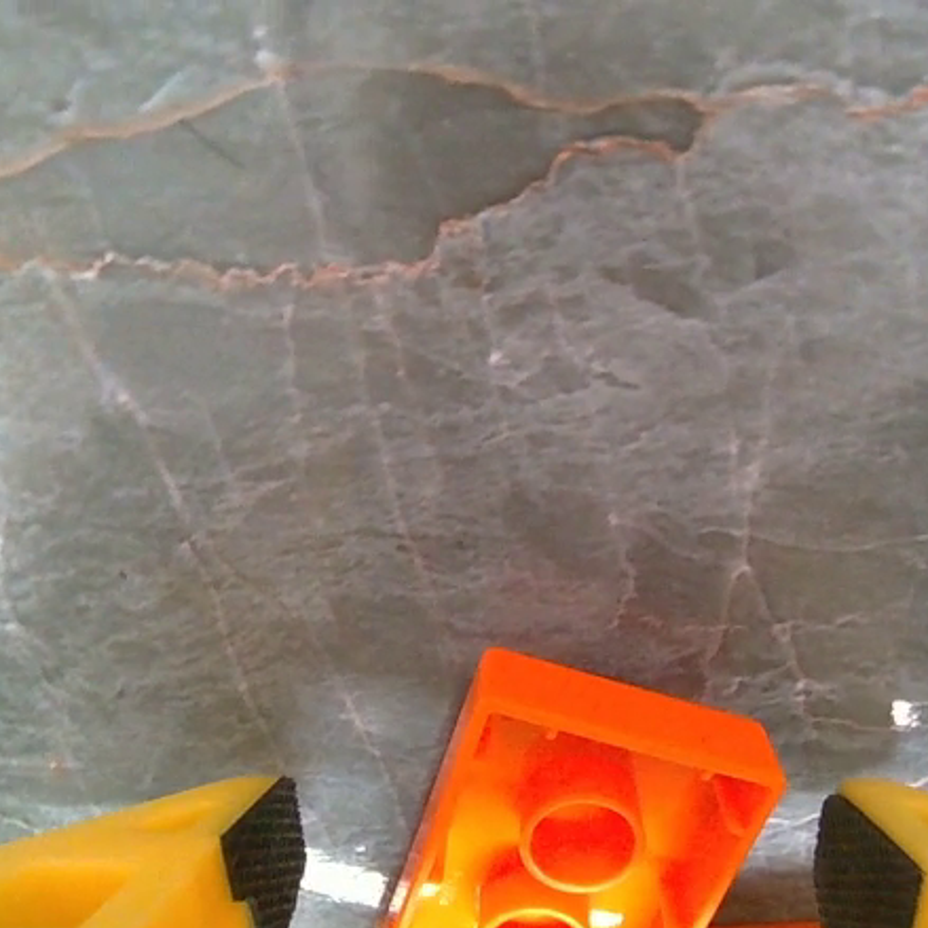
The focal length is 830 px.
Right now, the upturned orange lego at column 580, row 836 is 0.3 in from the gripper tips.
